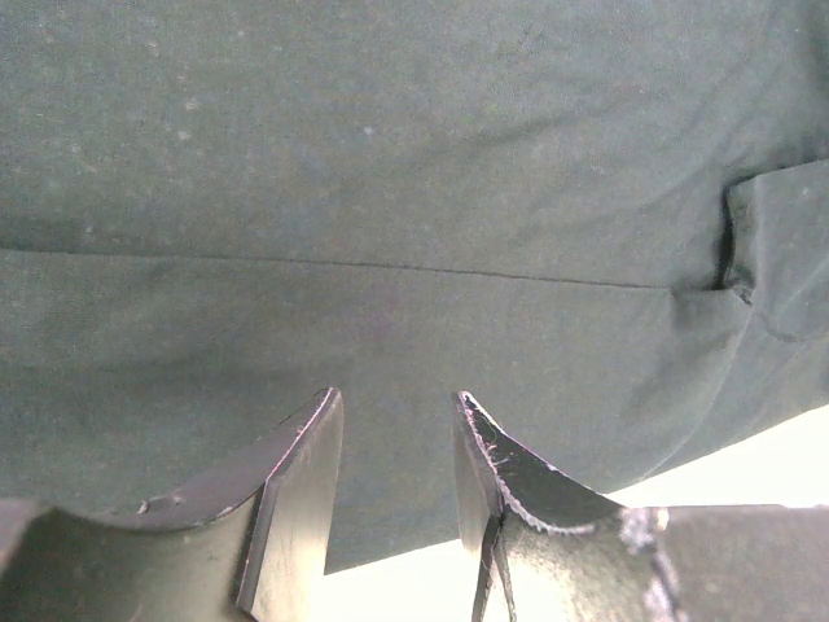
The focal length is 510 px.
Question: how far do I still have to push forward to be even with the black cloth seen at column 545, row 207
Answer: approximately 4.6 in

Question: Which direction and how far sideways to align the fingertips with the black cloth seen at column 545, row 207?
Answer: 2.7 in to the right

